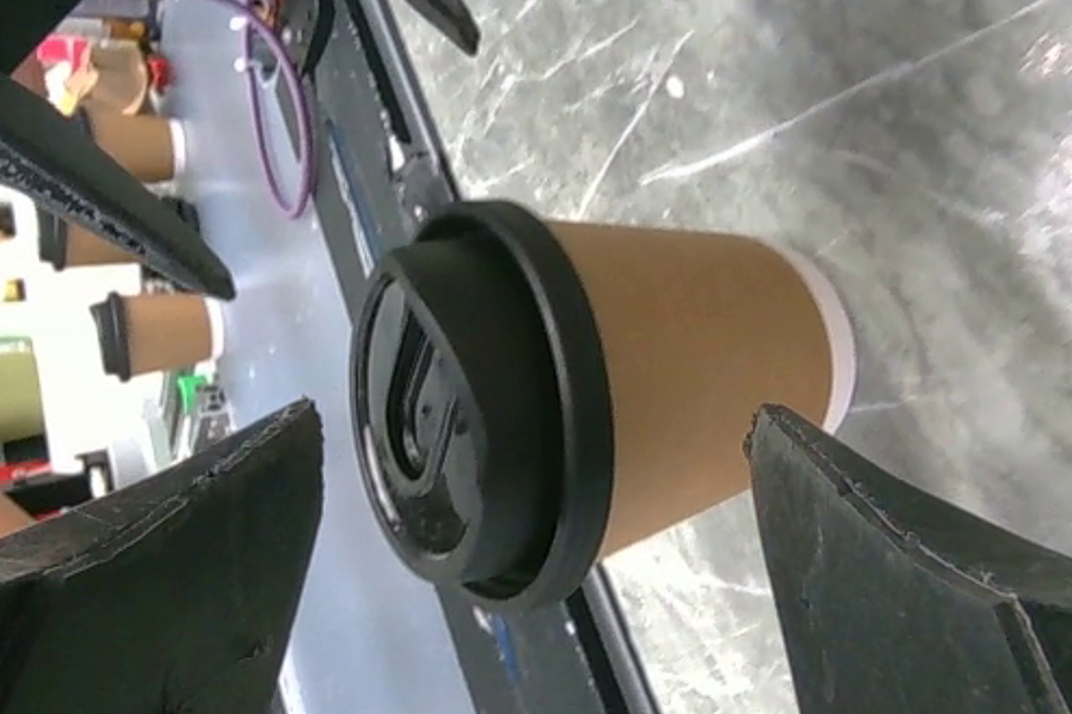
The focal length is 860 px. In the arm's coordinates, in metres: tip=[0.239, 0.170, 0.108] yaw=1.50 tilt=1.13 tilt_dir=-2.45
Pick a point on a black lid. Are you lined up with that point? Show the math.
Black lid: pixel (478, 372)
Where the gripper would land if lowered vertically: (567, 418)
Offset right in the image ≈ -0.009 m
Offset up in the image ≈ 0.008 m
Image right, in the arm's axes = (cos(yaw), sin(yaw)) = (cos(1.50), sin(1.50)) = (0.071, 0.997)
Image up, in the arm's axes = (-sin(yaw), cos(yaw)) = (-0.997, 0.071)
Move = offset right × image right + offset up × image up = -0.009 × (0.071, 0.997) + 0.008 × (-0.997, 0.071) = (-0.009, -0.008) m
Target = tip + move = (0.239, 0.170) + (-0.009, -0.008) = (0.230, 0.162) m
Length of the move = √((-0.009)² + (-0.008)²) = 0.012 m
Lined up (within 0.02 m)? 0.012 < 0.02, so yes
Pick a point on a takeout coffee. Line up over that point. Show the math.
Takeout coffee: pixel (560, 378)
Where the gripper would land if lowered vertically: (567, 418)
Offset right in the image ≈ 0.000 m
Offset up in the image ≈ 0.007 m
Image right, in the arm's axes = (cos(yaw), sin(yaw)) = (cos(1.50), sin(1.50)) = (0.071, 0.997)
Image up, in the arm's axes = (-sin(yaw), cos(yaw)) = (-0.997, 0.071)
Move = offset right × image right + offset up × image up = 0.000 × (0.071, 0.997) + 0.007 × (-0.997, 0.071) = (-0.007, 0.000) m
Target = tip + move = (0.239, 0.170) + (-0.007, 0.000) = (0.232, 0.170) m
Length of the move = √((-0.007)² + 0.000²) = 0.007 m
Already lined up (within 0.02 m)? 0.007 < 0.02, so yes
